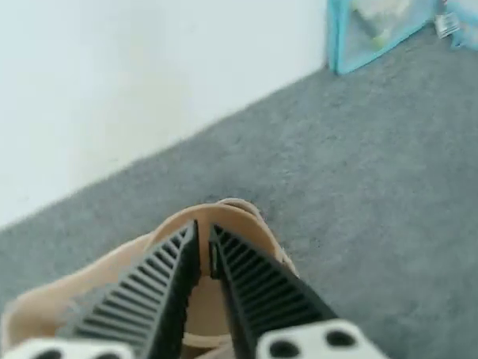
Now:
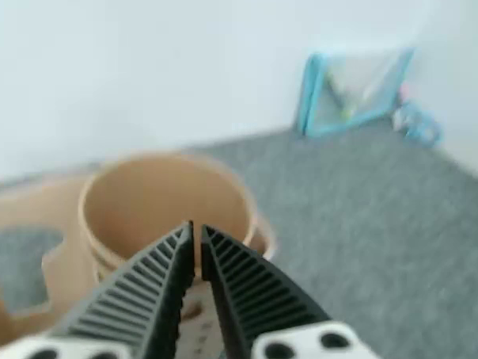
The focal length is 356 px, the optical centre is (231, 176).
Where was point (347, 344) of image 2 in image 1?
on the gripper
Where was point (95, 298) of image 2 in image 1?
on the gripper
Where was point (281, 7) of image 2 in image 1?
out of view
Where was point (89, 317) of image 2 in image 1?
on the gripper
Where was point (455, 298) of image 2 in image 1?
out of view
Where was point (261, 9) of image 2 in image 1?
out of view
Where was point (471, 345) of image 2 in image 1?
out of view
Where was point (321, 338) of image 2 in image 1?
on the gripper
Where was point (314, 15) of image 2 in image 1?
out of view
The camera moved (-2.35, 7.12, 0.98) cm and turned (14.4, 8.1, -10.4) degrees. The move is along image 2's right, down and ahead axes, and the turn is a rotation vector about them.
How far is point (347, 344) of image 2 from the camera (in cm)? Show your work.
Same point in image 1: it moves with the camera, so can't triangulate
Depth by eye ≈ 7.4 cm
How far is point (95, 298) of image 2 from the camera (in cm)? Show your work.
Same point in image 1: it moves with the camera, so can't triangulate
Depth by eye ≈ 8.9 cm
